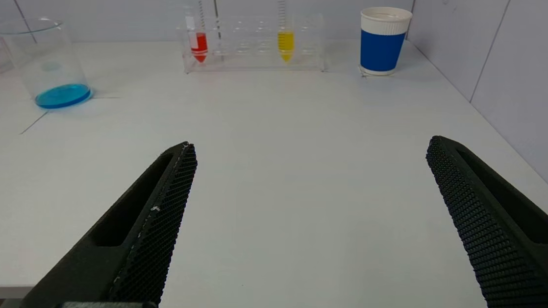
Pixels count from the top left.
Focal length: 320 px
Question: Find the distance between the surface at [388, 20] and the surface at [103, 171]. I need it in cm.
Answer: Around 42.5 cm.

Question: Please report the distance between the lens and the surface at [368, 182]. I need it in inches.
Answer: Around 12.6 in.

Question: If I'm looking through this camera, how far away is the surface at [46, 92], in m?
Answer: Around 0.448 m.

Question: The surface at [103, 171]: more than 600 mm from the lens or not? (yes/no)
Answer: No.

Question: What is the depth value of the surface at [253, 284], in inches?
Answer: Around 9.2 in.

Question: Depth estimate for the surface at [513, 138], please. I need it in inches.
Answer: Around 14.0 in.

